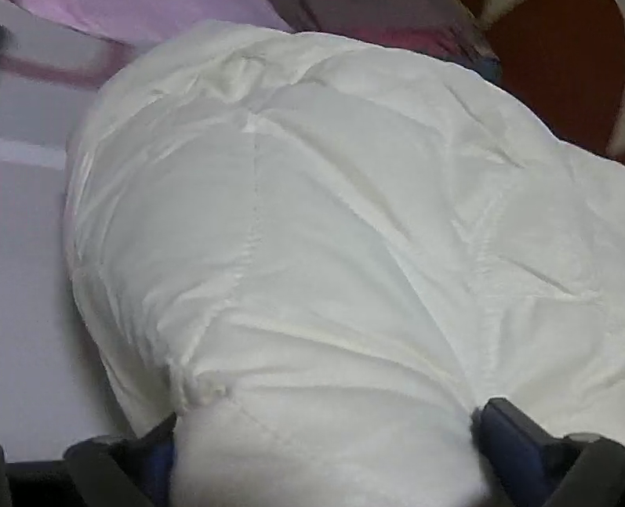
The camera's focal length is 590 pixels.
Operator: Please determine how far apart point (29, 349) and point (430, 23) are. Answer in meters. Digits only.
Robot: 1.451
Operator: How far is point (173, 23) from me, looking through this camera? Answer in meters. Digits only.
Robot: 0.583
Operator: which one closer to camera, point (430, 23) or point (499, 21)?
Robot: point (430, 23)
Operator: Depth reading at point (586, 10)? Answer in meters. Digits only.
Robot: 1.407
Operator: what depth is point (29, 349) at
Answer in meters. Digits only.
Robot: 0.215
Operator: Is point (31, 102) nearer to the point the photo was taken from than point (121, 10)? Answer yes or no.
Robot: yes
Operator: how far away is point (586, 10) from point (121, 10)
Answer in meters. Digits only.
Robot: 1.365
